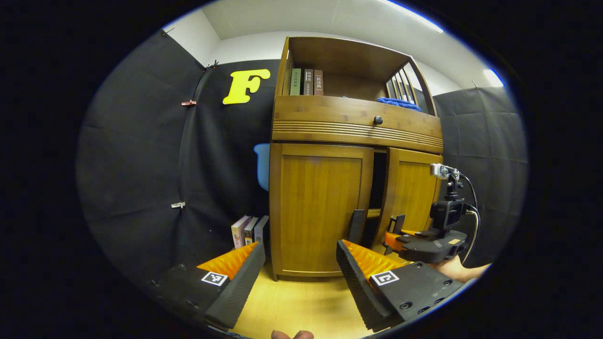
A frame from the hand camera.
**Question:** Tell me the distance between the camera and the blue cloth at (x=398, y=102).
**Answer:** Maybe 0.431 metres.

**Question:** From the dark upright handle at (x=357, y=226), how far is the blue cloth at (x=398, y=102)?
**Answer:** About 0.509 metres, straight-line.

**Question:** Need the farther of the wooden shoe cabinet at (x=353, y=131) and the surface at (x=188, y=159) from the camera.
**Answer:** My answer is the surface at (x=188, y=159).

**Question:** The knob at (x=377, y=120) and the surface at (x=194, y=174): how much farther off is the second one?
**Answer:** Just about 0.423 metres.

